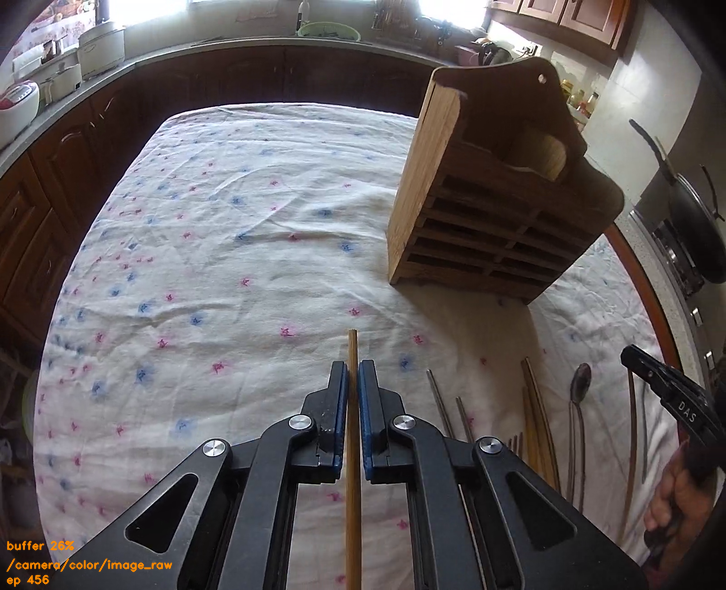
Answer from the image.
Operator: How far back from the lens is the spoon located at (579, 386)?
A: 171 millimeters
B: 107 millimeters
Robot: A: 171 millimeters
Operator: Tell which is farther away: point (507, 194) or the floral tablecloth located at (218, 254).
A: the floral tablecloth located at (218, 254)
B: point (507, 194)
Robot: A: the floral tablecloth located at (218, 254)
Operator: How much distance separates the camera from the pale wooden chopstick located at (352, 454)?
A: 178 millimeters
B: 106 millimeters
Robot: B: 106 millimeters
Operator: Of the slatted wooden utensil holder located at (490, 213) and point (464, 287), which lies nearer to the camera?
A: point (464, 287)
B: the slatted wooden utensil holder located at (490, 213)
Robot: B: the slatted wooden utensil holder located at (490, 213)
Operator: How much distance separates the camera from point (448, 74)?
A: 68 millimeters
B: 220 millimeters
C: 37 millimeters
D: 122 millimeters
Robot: D: 122 millimeters
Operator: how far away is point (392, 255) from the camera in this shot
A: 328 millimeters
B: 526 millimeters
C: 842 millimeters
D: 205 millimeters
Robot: D: 205 millimeters
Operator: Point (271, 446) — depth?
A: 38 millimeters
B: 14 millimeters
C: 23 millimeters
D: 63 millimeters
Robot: D: 63 millimeters
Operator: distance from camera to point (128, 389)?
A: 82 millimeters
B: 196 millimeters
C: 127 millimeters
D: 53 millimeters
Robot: C: 127 millimeters
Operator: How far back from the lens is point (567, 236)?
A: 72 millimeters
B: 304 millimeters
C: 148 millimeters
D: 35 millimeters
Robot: C: 148 millimeters
